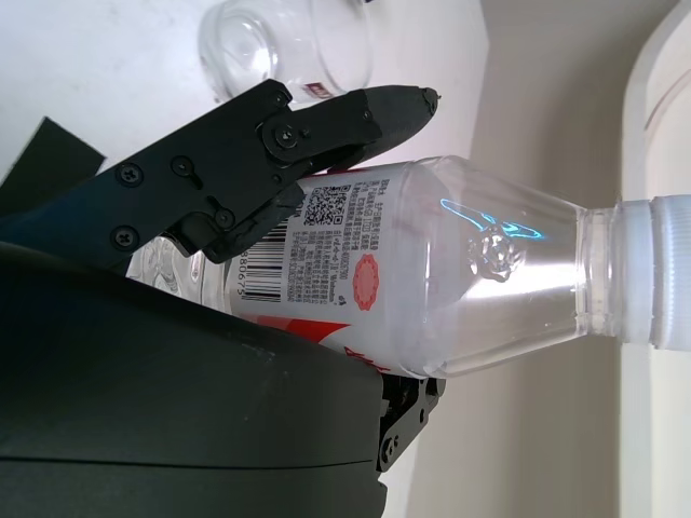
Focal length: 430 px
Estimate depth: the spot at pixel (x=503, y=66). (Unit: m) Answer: 0.907 m
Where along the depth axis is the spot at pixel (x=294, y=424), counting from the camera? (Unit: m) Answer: 0.071 m
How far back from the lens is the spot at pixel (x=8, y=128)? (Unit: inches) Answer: 7.0 in
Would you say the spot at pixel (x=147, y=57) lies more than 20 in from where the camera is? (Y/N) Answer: N
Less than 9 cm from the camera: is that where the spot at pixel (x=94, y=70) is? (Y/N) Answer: N
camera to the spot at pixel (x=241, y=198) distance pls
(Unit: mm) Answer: 81 mm
